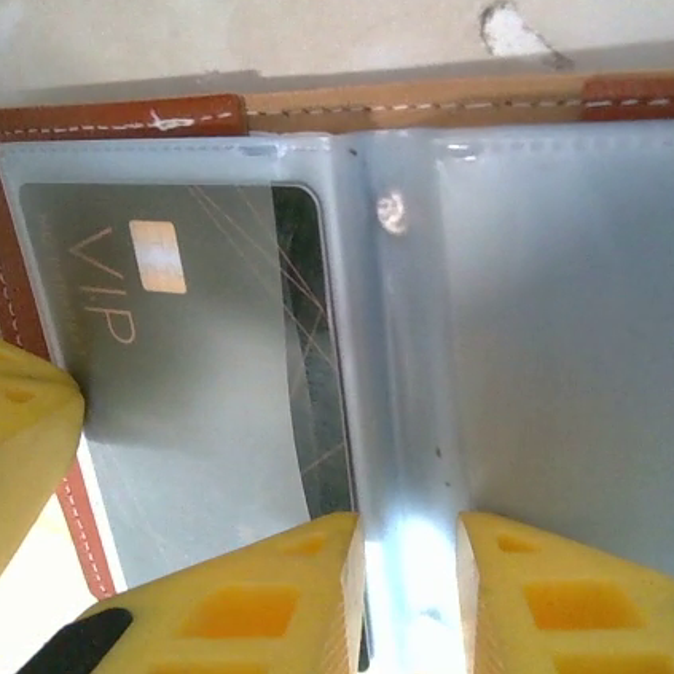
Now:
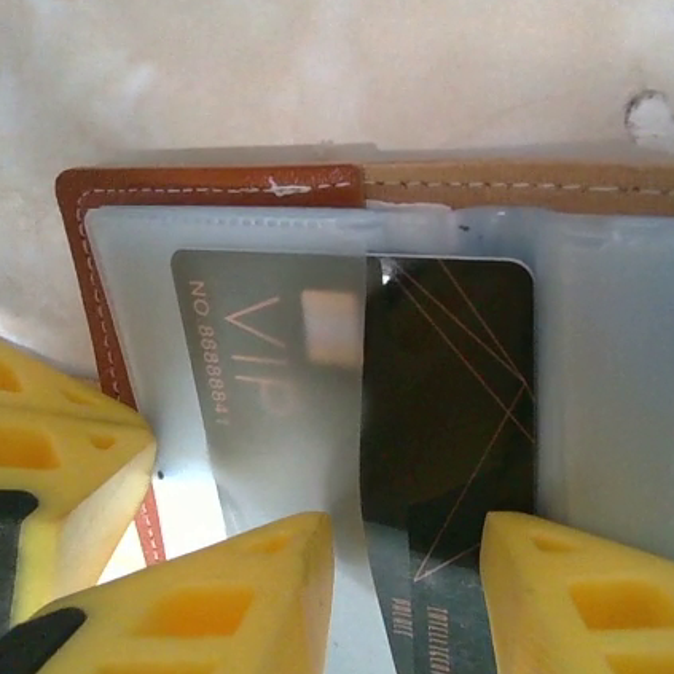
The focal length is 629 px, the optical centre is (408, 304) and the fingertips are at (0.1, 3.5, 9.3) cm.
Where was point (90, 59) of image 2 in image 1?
out of view
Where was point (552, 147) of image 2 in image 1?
[418, 64]
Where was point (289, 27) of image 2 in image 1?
out of view
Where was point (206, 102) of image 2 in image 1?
[79, 37]
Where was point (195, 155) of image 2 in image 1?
[75, 92]
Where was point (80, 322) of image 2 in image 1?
out of view
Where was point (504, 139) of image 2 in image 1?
[371, 58]
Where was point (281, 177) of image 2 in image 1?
[163, 111]
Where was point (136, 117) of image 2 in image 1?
[11, 56]
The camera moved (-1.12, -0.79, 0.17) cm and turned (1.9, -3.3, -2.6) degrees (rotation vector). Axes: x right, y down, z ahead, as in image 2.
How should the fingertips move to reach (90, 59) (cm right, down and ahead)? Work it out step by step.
Same point in image 1: out of view, so can't triangulate
Depth ~ 10.0 cm
Right of the camera = (x - centre x) * depth / focal length = (90 - 408) * 10.0 / 629 = -5.1 cm
Down from the camera = (y - centre y) * depth / focal length = (59 - 304) * 10.0 / 629 = -3.9 cm
Offset = (right, down, depth) - fingertips = (-5.1, -3.9, 10.0) - (0.1, 3.5, 9.3) = (-5.2, -7.4, 0.7) cm
Between the fingers? no
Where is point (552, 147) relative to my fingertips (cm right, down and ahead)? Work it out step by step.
Same point in image 1: (418, 64)
Lens distortion: small
Corrected for the turn = (418, 64) rotated by (-1.9, 3.3, 2.6) degrees = (464, 88)
Parallax in x = 464 - 552 = -88 px
Pixels from centre = 464 - 408 = 56 px
Depth = (focal length * move right - pixels from centre * move ahead) / parallax = (629 * (-1.12) - 56 * 0.17) / (-88) = (-704.48 - 9.52) / (-88) = -714 / (-88) = 8.1 cm
Right of the camera = (x - centre x) * depth / focal length = (552 - 408) * 8.1 / 629 = 1.9 cm
Down from the camera = (y - centre y) * depth / focal length = (147 - 304) * 8.1 / 629 = -2.0 cm
Offset = (right, down, depth) - fingertips = (1.9, -2.0, 8.1) - (0.1, 3.5, 9.3) = (1.8, -5.5, -1.2) cm
Between the fingers? no
